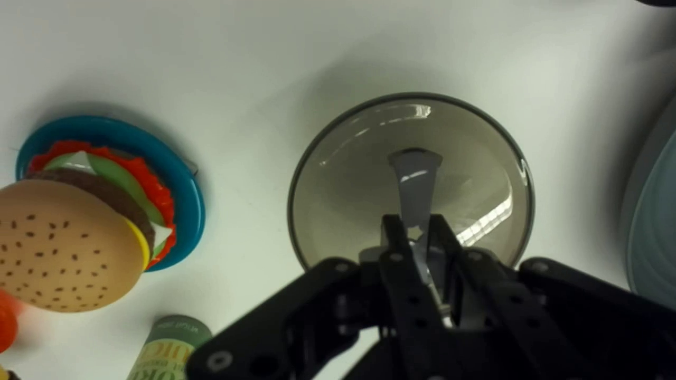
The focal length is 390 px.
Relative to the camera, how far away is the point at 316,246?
0.180 metres

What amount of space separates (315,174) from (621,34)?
163 millimetres

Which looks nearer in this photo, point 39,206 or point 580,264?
point 39,206

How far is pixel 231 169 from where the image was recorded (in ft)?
0.720

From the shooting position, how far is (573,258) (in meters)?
0.256

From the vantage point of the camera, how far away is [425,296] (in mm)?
100

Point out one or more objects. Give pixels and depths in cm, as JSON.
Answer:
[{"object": "lid", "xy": [380, 182], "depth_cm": 17.1}, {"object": "burger", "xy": [69, 237], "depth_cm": 16.2}, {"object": "table", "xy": [248, 158], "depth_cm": 21.7}]

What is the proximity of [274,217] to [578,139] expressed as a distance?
0.179m

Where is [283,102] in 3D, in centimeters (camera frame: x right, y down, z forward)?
(-2.9, -4.6, 20.2)

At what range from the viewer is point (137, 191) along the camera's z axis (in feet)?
0.629

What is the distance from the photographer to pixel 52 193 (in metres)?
0.161

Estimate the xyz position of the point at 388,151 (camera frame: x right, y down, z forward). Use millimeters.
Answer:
(21, -17, 167)

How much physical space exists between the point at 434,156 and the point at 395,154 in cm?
1.6

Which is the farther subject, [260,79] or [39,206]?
[260,79]

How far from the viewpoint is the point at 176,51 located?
0.617ft

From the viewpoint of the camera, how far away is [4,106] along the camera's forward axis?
20.0 centimetres

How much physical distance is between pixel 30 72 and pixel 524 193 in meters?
0.245

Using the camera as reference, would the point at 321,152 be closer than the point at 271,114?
Yes
